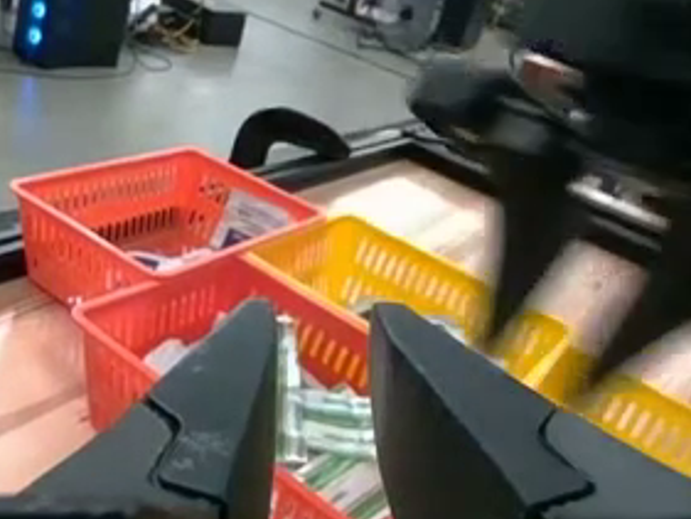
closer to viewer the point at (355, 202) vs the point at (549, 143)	point at (549, 143)
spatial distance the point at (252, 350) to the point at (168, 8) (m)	3.628
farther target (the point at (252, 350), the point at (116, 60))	point at (116, 60)
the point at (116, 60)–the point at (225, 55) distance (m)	0.610
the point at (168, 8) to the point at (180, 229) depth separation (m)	2.929
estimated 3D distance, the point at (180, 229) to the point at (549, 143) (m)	0.292
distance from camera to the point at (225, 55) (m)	3.639
